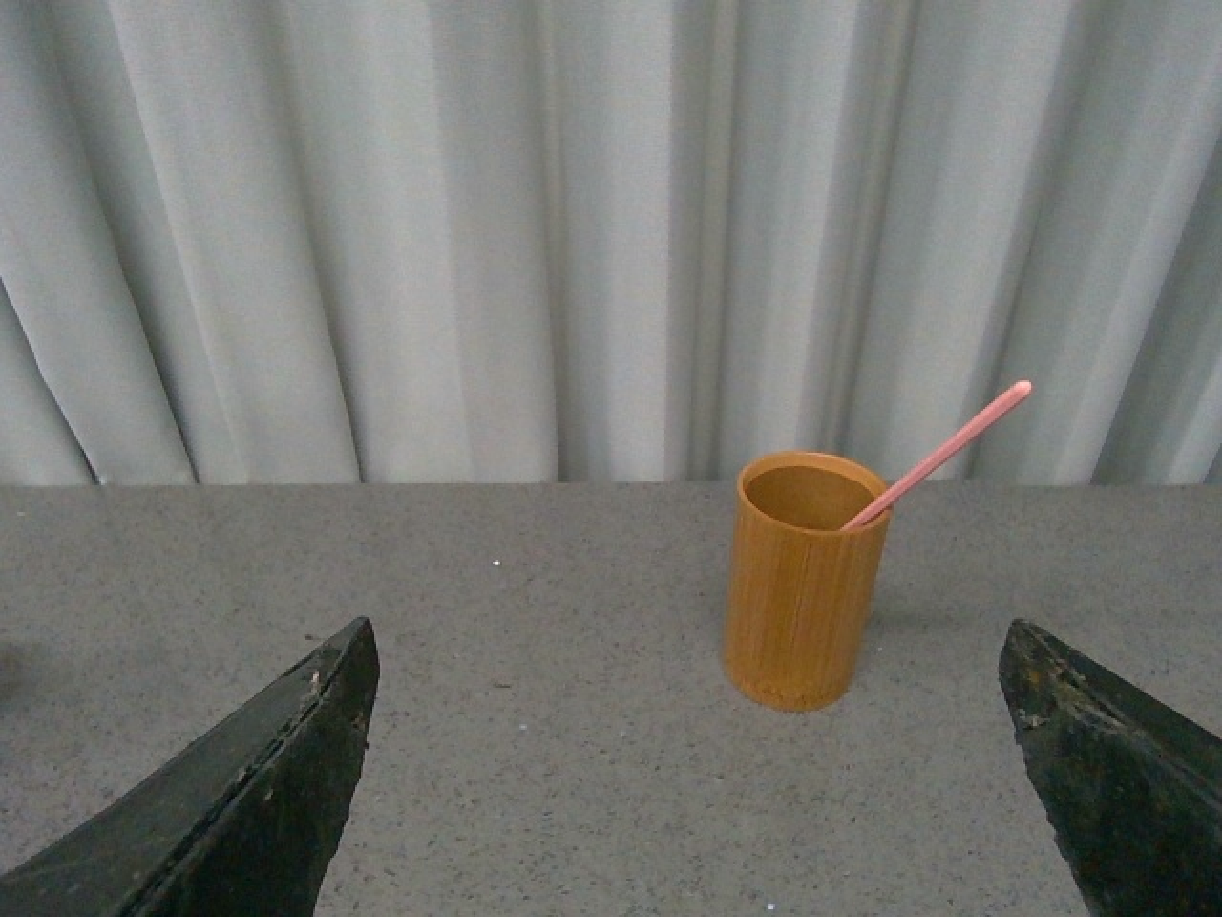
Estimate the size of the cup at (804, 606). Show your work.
Real size ≈ 14.7 cm
Edges: (796, 709), (818, 454)
Apparent size = √((818 − 796)² + (709 − 454)²) = 256 px
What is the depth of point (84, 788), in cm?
39.6
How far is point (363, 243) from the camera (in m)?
0.568
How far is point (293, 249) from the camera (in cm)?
54.6
